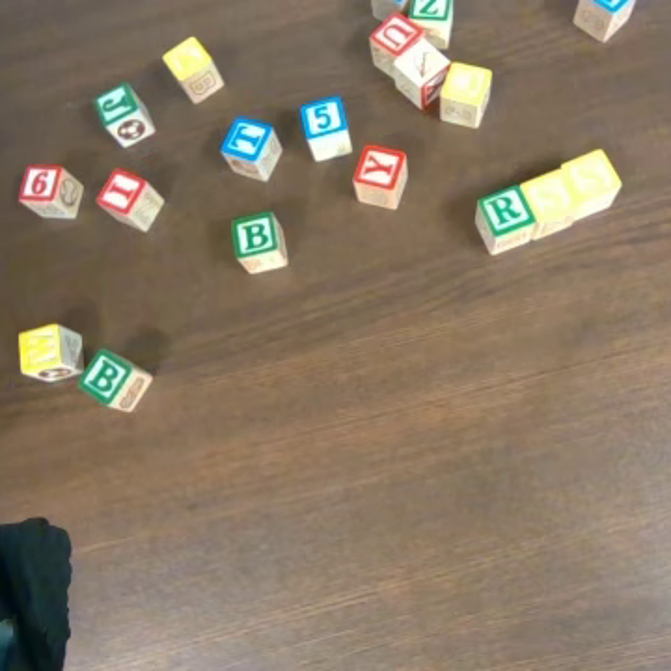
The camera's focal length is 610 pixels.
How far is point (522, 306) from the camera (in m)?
0.413
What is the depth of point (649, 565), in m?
0.363
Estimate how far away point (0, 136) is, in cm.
50.8
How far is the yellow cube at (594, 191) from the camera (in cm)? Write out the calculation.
Actual size ≈ 3.7 cm
Edge pixels: (583, 157), (601, 210)
Apparent size = sqrt((601 - 583)^2 + (210 - 157)^2) = 56 px
Depth = focal length * actual size / apparent size = 610 * 3.7 / 56 = 40.3 cm
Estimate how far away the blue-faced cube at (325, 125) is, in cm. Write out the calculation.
Actual size ≈ 4.0 cm
Edge pixels: (319, 102), (334, 158)
Apparent size = sqrt((334 - 319)^2 + (158 - 102)^2) = 58 px
Depth = focal length * actual size / apparent size = 610 * 4.0 / 58 = 42.1 cm
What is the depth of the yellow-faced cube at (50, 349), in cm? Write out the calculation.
Actual size ≈ 4.0 cm
Edge pixels: (49, 325), (52, 381)
Apparent size = sqrt((52 - 49)^2 + (381 - 325)^2) = 56 px
Depth = focal length * actual size / apparent size = 610 * 4.0 / 56 = 43.6 cm
